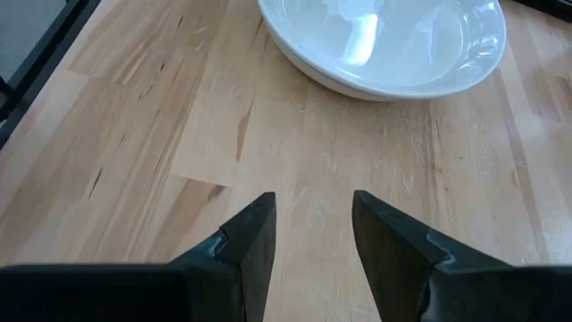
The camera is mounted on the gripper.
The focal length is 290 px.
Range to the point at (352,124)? The point at (352,124) sits 24.8 centimeters from the camera.
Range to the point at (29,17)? The point at (29,17) sits 20.9 centimeters from the camera.
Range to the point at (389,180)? The point at (389,180) sits 23.4 centimeters from the camera.
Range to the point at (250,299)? The point at (250,299) sits 6.6 centimeters from the camera.
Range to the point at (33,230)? The point at (33,230) sits 15.8 centimeters from the camera.
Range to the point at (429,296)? The point at (429,296) sits 5.9 centimeters from the camera.
